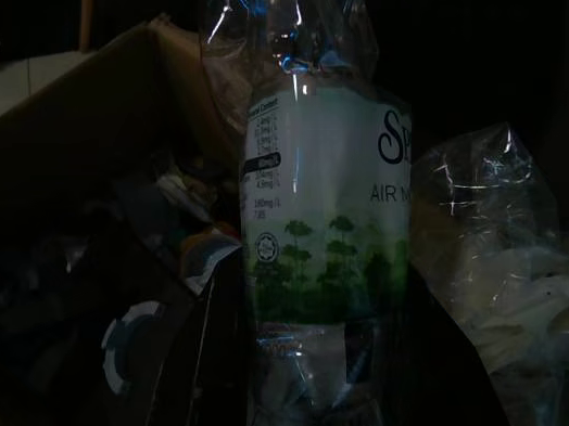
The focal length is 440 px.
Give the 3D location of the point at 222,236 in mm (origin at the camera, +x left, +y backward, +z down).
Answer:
(60, -423, 23)

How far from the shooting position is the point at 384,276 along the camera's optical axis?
2.84 inches

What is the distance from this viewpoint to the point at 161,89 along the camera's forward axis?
447 millimetres

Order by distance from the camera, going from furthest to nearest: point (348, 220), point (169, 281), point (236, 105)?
1. point (169, 281)
2. point (236, 105)
3. point (348, 220)

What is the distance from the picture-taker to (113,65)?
15.32 inches

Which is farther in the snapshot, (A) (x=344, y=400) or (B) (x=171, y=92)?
(B) (x=171, y=92)

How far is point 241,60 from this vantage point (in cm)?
10.1

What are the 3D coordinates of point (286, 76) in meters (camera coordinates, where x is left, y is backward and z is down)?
(0.000, -0.072, -0.023)

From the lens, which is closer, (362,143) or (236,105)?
(362,143)

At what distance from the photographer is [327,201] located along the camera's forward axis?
0.222ft

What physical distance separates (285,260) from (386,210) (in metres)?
0.018

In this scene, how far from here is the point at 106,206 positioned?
1.546 feet

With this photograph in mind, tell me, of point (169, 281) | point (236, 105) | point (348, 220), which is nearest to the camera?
point (348, 220)

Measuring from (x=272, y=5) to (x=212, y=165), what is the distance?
40.6cm

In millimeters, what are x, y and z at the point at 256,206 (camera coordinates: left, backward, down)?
(5, -73, -1)

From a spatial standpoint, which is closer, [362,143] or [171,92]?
[362,143]

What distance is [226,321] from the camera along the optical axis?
7.3 centimetres

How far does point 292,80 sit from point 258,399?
0.053 metres

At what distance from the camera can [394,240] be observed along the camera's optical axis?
7.4 centimetres

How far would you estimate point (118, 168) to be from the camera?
1.541ft

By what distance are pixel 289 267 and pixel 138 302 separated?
374 mm

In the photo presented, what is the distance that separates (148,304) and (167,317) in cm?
1.9
